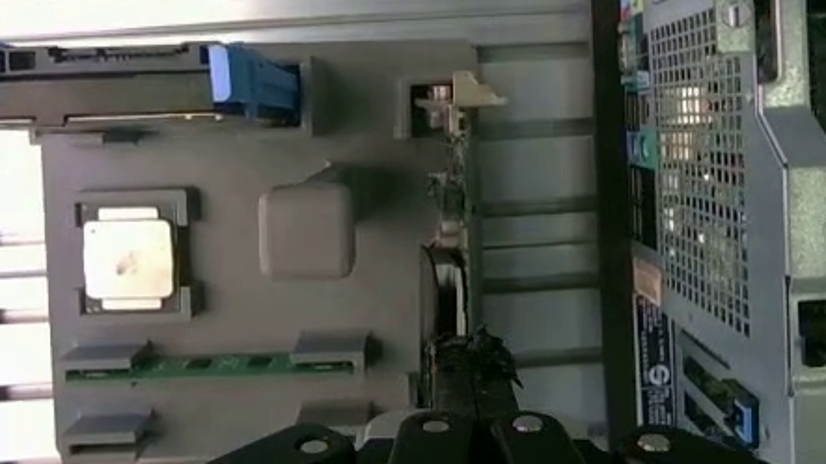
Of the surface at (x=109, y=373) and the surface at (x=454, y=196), the surface at (x=109, y=373) is lower.
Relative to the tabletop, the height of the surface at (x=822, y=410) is 0.17 m.
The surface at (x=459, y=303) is 0.08 m above the tabletop.
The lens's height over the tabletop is 0.37 m.
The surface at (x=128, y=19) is 0.00 m above the tabletop.
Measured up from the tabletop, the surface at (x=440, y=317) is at 0.08 m.
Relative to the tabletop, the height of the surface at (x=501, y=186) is 0.00 m.
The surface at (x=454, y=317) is 0.08 m above the tabletop.
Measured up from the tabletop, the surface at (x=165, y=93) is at 0.16 m.
